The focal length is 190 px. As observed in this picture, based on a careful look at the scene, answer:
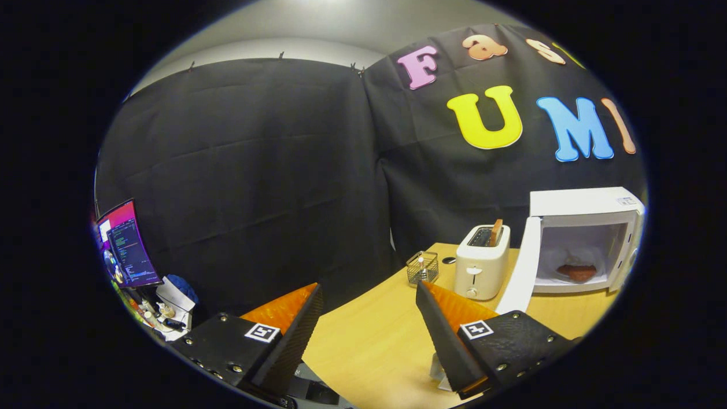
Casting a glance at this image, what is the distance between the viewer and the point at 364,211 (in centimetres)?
92.7

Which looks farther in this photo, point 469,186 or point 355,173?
point 355,173

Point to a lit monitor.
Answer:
(125,244)

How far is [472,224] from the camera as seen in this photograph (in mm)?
747

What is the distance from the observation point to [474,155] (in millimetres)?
685

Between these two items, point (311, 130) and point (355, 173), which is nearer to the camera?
point (311, 130)

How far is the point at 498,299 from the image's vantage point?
1.114 feet

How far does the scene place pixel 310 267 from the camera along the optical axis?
29.85 inches

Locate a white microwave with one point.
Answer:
(596, 203)

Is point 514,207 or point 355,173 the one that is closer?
point 514,207

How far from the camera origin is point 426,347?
0.26 meters

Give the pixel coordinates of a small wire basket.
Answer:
(423, 268)

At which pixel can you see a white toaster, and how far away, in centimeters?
(481, 263), 33.7 centimeters

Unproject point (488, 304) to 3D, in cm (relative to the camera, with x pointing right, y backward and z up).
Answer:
(32.0, -34.2, -29.1)

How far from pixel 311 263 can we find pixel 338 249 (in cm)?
14.5

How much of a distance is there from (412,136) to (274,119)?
66.6 cm

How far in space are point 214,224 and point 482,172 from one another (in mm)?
1098

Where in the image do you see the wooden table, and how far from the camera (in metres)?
[376,342], 0.317 metres

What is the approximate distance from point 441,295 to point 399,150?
0.94m

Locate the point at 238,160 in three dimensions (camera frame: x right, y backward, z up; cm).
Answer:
(-49.2, -61.1, 20.3)

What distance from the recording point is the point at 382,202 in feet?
3.25

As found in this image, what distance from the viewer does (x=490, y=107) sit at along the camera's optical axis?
1.845ft
